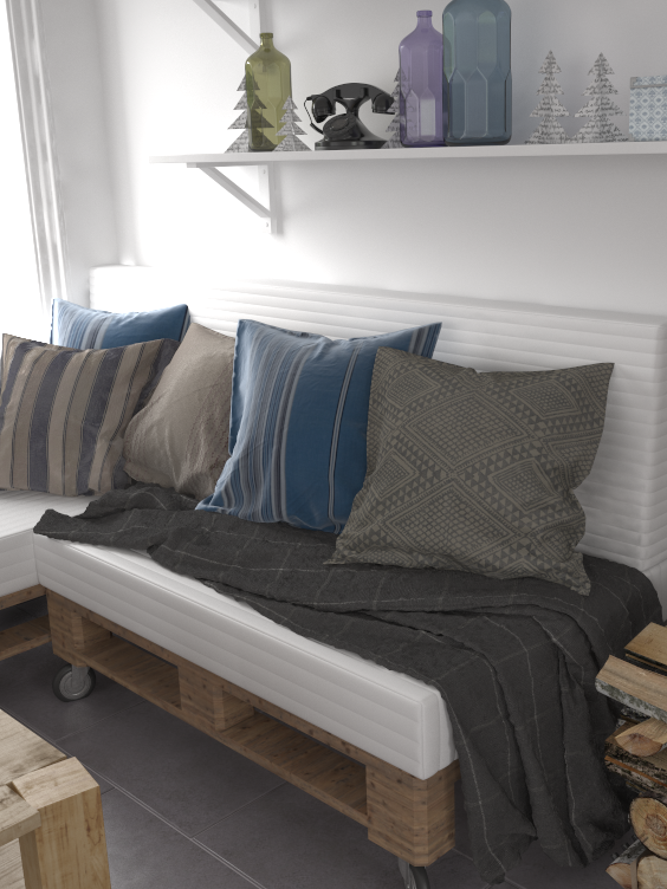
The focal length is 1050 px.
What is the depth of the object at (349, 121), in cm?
238.0
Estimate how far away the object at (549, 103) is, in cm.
205.4
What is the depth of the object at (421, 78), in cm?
218.4
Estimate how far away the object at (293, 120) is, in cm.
242.1
